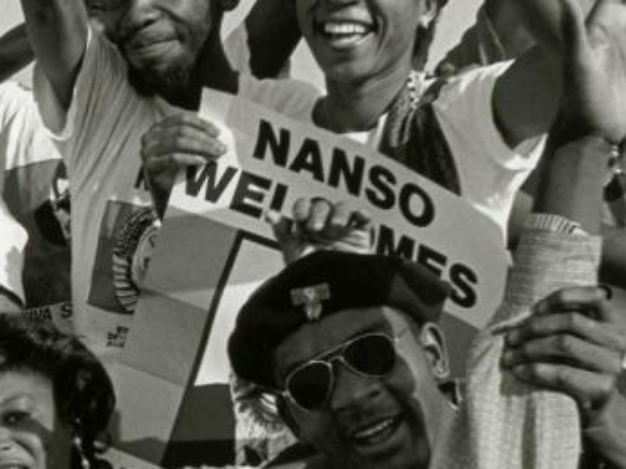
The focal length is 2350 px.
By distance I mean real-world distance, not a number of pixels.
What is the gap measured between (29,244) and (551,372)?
204cm

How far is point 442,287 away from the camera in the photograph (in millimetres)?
3771

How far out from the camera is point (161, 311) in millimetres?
4108

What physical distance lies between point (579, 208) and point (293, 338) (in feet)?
2.40

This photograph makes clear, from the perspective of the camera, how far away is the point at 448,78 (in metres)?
4.13

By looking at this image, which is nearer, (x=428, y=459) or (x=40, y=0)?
(x=428, y=459)

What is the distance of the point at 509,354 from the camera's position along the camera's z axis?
295 centimetres

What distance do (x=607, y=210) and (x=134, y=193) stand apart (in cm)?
92

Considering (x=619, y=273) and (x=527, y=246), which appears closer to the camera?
(x=527, y=246)

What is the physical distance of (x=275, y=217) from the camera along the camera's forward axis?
3989 millimetres

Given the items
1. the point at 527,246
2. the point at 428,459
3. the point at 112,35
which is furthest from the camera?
the point at 112,35

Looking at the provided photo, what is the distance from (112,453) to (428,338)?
2.15 ft

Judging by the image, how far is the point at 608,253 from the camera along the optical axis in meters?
3.59

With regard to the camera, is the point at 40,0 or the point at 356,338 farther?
the point at 40,0

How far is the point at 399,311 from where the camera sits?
145 inches

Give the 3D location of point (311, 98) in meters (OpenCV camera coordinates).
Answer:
(0.00, -0.25, 4.38)

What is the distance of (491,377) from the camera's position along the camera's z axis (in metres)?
2.97

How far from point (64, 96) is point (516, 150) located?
3.35ft

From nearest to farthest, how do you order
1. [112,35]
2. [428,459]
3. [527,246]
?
[527,246]
[428,459]
[112,35]

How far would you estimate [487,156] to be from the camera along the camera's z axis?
3878mm

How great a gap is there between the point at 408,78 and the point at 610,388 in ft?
4.16

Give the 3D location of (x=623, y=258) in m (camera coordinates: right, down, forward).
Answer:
(0.46, 0.04, 3.59)

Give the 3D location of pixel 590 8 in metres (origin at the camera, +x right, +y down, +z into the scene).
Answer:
(0.36, -0.30, 3.20)
